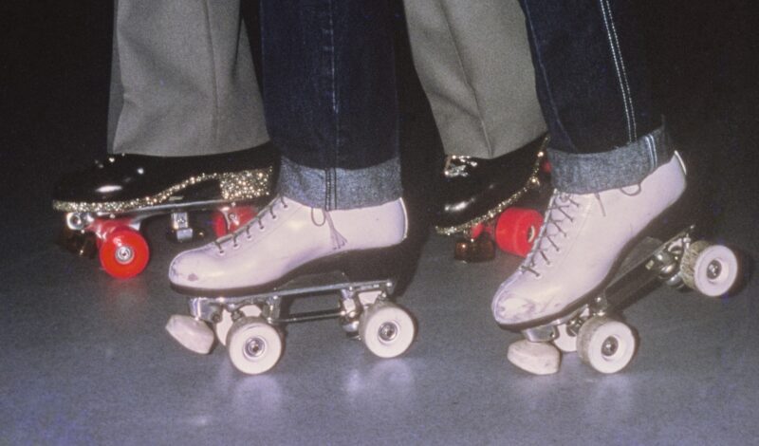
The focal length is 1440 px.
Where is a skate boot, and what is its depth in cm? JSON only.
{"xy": [290, 246], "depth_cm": 157.1}
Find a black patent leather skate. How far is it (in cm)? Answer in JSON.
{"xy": [157, 193], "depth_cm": 190.5}
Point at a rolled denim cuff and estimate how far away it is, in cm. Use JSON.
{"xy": [341, 185], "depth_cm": 153.3}
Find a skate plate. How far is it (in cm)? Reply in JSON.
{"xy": [274, 313], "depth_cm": 159.7}
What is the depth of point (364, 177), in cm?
153.6
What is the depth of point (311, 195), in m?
1.546
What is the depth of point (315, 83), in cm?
147.6
